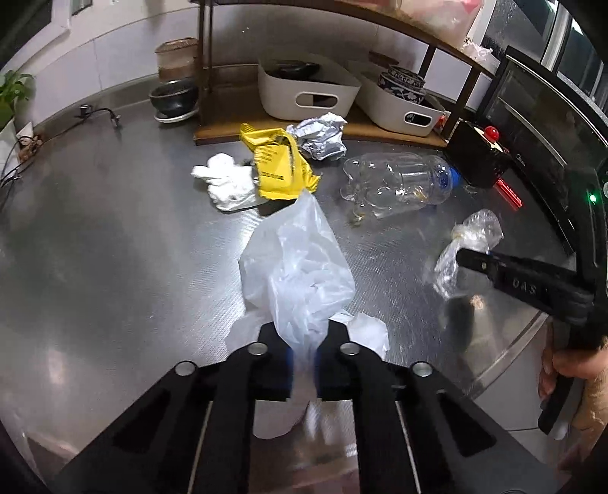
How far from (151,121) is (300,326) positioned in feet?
1.257

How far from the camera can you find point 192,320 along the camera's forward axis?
0.147 metres

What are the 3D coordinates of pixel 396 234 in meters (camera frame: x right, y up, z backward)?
(0.092, 0.011, -0.220)

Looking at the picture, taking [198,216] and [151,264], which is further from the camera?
[198,216]

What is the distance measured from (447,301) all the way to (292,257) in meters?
0.170

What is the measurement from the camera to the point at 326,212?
0.719 ft

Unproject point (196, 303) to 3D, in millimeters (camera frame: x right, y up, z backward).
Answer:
(-79, -42, -154)

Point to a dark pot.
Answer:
[175,99]

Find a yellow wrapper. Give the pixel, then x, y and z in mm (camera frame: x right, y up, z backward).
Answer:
(279, 163), at (-22, 72, -199)

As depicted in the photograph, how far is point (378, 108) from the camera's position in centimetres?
31.4

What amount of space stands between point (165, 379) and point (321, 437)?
0.119 meters

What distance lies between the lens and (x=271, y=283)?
98 mm

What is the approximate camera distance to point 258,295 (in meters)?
0.107

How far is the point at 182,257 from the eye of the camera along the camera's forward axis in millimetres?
171

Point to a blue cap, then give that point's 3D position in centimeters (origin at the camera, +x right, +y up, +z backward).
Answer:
[455, 177], at (18.7, 8.4, -23.7)

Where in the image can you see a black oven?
(551, 125)

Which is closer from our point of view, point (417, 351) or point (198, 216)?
point (417, 351)

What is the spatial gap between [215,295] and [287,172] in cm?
12.0

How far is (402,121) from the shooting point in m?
0.314

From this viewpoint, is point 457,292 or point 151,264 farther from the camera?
point 457,292

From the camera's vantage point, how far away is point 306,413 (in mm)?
126

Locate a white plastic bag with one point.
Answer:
(300,266)
